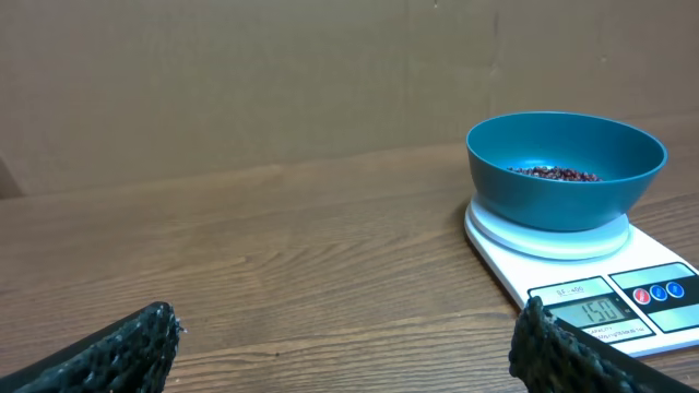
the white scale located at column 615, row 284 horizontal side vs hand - Right
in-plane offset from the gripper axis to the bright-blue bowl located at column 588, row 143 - Right by 0.261 m / down by 0.045 m
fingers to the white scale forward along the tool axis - 0.156 m
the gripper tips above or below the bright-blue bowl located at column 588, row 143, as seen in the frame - Below
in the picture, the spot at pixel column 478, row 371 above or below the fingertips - Below
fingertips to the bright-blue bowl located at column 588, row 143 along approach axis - 0.304 m
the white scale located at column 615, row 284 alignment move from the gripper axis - Right by 0.216 m / down by 0.118 m
